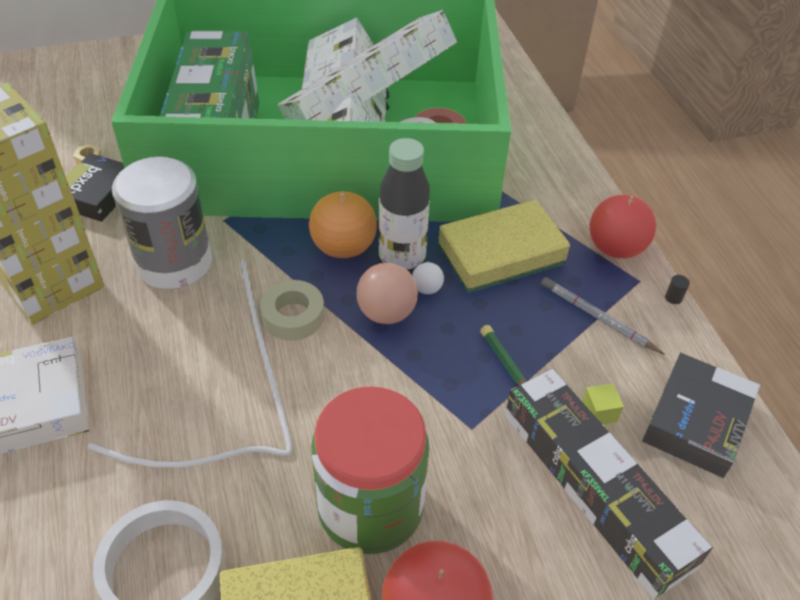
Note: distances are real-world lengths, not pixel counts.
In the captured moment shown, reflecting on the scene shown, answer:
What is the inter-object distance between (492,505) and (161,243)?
375mm

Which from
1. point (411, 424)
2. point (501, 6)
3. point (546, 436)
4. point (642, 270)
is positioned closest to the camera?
point (411, 424)

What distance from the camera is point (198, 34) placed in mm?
933

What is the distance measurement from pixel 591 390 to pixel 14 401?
48.5 cm

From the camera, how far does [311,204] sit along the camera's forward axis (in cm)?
87.3

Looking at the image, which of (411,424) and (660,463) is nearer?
(411,424)

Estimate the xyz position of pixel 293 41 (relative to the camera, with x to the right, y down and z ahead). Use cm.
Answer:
(-12.8, -31.1, 101.0)

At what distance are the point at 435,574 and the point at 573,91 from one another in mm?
2148

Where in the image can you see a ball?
[428, 278]

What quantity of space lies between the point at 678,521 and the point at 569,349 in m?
0.20

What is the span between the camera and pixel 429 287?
2.634ft

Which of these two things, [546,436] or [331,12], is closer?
[546,436]

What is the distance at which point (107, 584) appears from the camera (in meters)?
0.60

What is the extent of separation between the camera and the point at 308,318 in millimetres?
774

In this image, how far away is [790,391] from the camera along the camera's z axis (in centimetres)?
189.0

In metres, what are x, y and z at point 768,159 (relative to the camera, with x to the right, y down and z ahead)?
(1.066, -0.407, 2.428)

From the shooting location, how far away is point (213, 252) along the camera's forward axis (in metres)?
0.85

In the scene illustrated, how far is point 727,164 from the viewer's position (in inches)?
94.80
